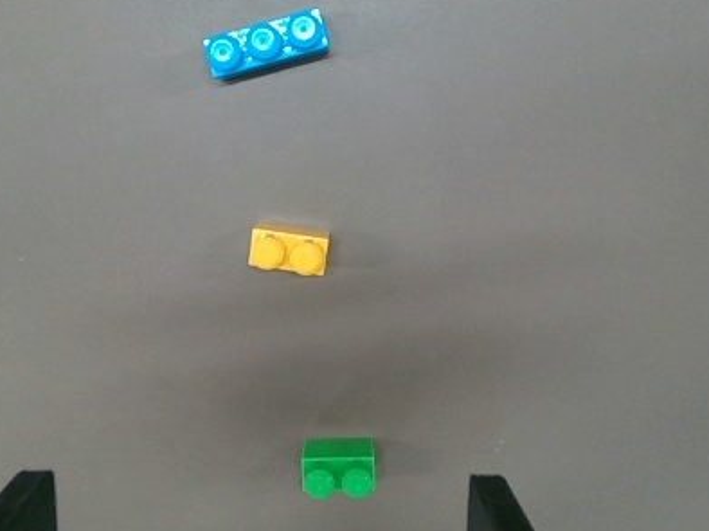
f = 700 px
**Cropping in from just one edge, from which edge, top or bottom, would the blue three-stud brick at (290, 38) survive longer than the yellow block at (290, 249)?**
bottom

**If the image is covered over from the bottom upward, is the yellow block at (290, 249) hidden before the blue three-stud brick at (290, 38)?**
yes

